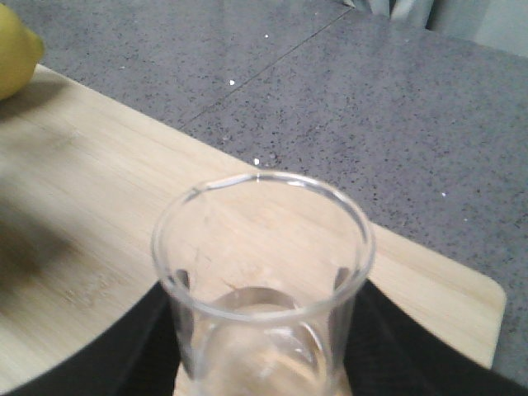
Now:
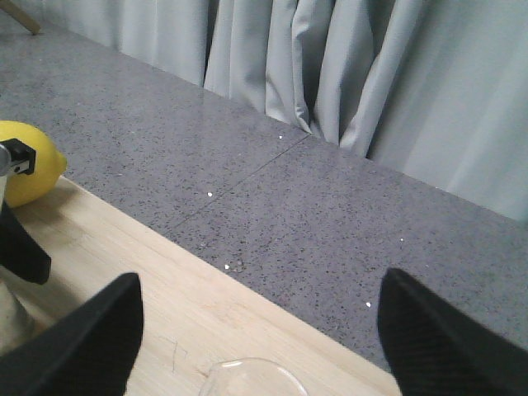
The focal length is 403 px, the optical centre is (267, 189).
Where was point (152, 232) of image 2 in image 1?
[160, 124]
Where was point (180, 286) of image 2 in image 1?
[196, 183]
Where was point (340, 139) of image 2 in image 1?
[391, 9]
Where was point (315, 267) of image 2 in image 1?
[370, 156]
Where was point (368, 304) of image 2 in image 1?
[443, 195]
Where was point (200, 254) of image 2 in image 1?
[223, 149]
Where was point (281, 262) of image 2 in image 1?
[326, 153]
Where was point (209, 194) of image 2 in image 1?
[231, 82]
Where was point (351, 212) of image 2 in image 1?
[411, 90]
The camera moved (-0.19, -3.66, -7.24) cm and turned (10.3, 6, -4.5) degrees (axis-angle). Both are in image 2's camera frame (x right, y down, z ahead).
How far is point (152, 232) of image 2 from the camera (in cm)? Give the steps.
Same point in image 1: (160, 124)
Lens distortion: small
With the camera's turn undone = (160, 124) rotated by (-10.3, -6, 4.5) degrees = (118, 186)
Parallax in y = 186 - 232 = -46 px
Pixels from centre = 186 - 189 = -3 px
Depth = (focal length * move down - pixels from centre * move ahead) / parallax = (403 * (-3.66) - (-3) * (-7.24)) / (-46) = (-1474.98 - 21.72) / (-46) = -1496.7 / (-46) = 32.5 cm
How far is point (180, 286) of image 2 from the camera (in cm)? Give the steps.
Same point in image 1: (196, 183)
Lens distortion: small
With the camera's turn undone = (196, 183) rotated by (-10.3, -6, 4.5) degrees = (148, 249)
Parallax in y = 249 - 286 = -37 px
Pixels from centre = 249 - 189 = 60 px
Depth = (focal length * move down - pixels from centre * move ahead) / parallax = (403 * (-3.66) - 60 * (-7.24)) / (-37) = (-1474.98 - (-434.4)) / (-37) = -1040.58 / (-37) = 28.1 cm
